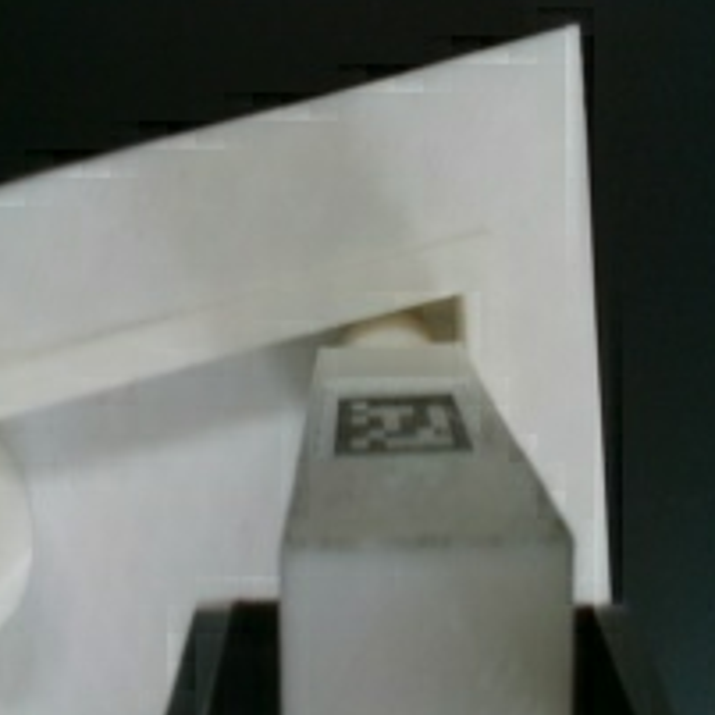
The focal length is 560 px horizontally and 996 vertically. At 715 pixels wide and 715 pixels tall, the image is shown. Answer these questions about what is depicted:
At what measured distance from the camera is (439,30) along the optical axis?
0.453 feet

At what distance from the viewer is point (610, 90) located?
13.8 cm

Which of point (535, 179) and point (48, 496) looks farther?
point (48, 496)

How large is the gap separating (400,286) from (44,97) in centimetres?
9.6

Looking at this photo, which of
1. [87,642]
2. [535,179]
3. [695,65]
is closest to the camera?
[535,179]

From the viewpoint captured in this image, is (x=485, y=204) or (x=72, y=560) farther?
(x=72, y=560)

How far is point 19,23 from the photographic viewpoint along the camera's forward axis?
142mm

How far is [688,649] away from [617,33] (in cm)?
9.6

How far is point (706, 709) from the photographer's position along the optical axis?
0.510 ft

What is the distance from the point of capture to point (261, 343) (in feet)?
0.390

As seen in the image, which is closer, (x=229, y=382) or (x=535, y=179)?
(x=535, y=179)

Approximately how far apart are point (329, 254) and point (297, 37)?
41mm

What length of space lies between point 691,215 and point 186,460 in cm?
13.5

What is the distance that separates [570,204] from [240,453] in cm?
8.8

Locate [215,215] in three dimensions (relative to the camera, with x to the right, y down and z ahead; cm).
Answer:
(-2.9, -1.7, 11.7)

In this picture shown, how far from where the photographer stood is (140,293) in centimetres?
11.9

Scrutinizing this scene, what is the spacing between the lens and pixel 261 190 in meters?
0.116

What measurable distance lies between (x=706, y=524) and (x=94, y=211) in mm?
157

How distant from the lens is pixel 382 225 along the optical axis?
0.378 feet

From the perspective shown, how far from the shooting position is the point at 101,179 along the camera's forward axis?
117mm

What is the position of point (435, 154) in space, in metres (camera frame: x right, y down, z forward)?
(0.016, -0.023, 0.113)

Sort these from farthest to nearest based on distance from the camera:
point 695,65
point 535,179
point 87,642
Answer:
point 87,642
point 695,65
point 535,179

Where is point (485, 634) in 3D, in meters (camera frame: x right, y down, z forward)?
(0.013, 0.016, 0.059)
